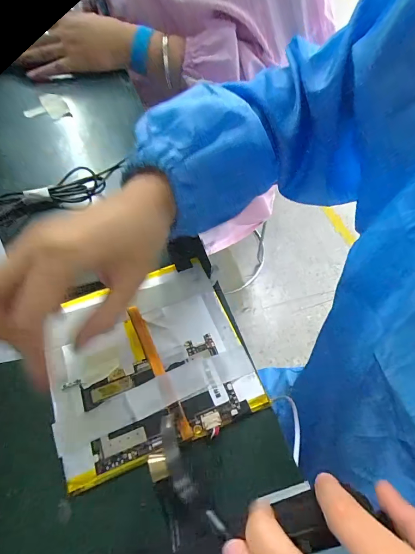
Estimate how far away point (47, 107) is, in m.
0.394
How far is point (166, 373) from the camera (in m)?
0.221
